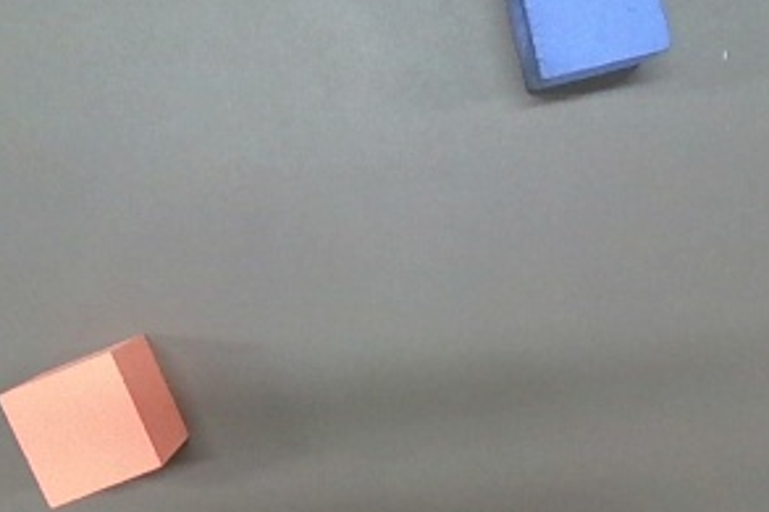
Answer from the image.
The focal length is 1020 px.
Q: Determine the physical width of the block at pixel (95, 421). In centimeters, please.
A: 8 cm
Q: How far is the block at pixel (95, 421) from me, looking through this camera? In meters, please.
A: 0.48 m
